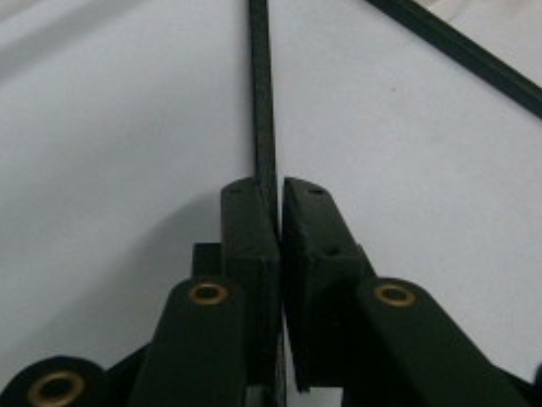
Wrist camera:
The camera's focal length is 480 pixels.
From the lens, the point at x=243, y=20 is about 137 millimeters away.
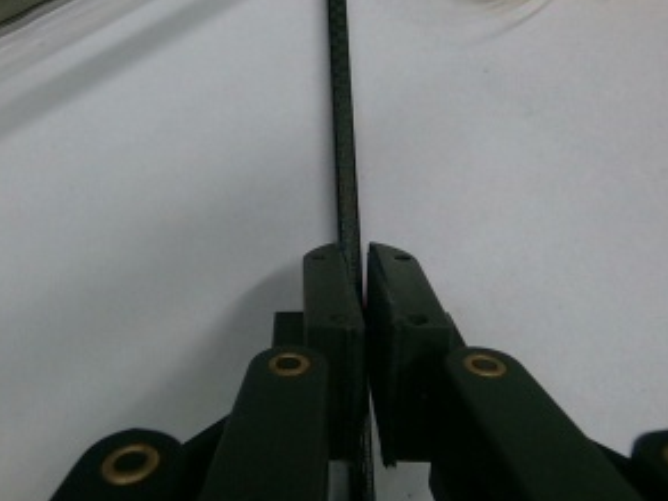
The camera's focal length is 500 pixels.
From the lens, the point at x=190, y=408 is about 104 millimeters away.
